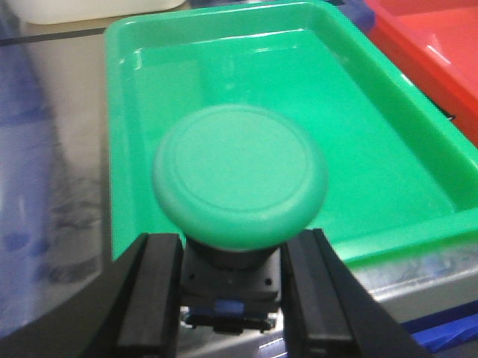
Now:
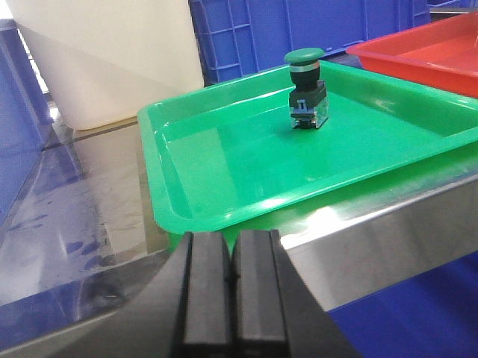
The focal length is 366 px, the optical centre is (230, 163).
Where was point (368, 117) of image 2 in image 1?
[368, 118]
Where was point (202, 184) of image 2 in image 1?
hidden
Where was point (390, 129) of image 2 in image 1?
[386, 147]
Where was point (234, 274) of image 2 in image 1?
on the gripper
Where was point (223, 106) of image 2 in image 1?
[210, 38]
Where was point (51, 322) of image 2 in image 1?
out of view
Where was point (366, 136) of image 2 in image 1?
[359, 150]
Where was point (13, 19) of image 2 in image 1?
out of view
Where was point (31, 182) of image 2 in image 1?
out of view
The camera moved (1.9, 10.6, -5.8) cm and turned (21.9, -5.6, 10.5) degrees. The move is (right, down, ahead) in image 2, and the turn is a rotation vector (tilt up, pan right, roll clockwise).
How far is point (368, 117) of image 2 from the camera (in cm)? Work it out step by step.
Match in image 1: (368, 118)
Lens distortion: small
With the camera's turn undone = (368, 118) rotated by (-21.9, 5.6, -10.5) degrees = (415, 231)
Disparity in y = 231 - 117 = 114 px
Pixels from centre = 231 - 163 = 68 px
Depth = (focal length × move down - pixels from centre × move ahead) / disparity = (366 × 10.6 - 68 × (-5.8)) / 114 = (3879.6 - (-394.4)) / 114 = 4274 / 114 = 37.5 cm
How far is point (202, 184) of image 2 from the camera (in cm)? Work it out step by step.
Match in image 1: hidden, so can't triangulate
Depth by eye ≈ 32.9 cm
